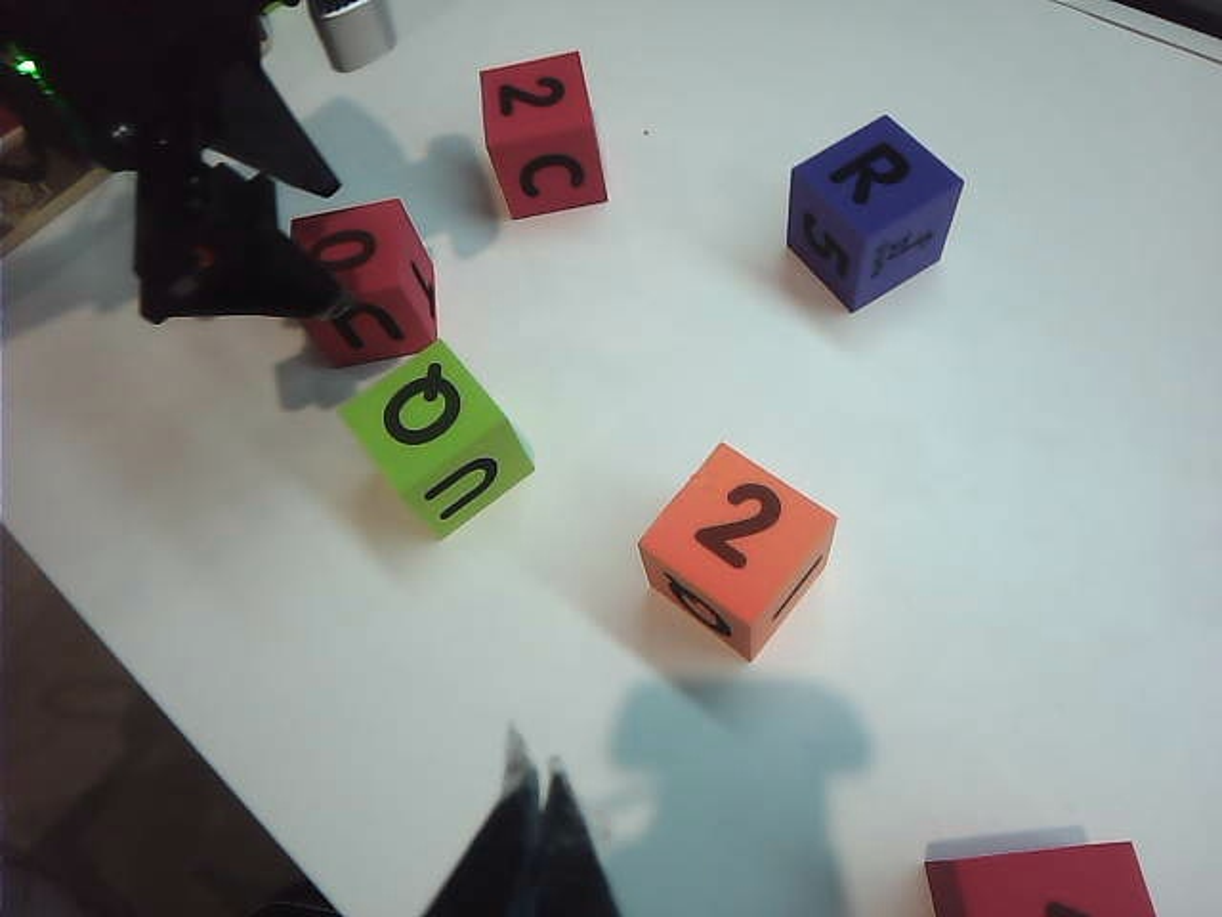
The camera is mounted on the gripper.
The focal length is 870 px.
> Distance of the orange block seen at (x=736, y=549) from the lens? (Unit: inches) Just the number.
11.9
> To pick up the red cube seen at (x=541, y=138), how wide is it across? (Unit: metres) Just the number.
0.050
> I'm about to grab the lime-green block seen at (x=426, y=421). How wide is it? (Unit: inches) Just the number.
1.9
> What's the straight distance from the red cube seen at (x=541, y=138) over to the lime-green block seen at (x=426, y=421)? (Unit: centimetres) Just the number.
15.3
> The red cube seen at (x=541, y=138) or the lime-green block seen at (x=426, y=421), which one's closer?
lime-green block
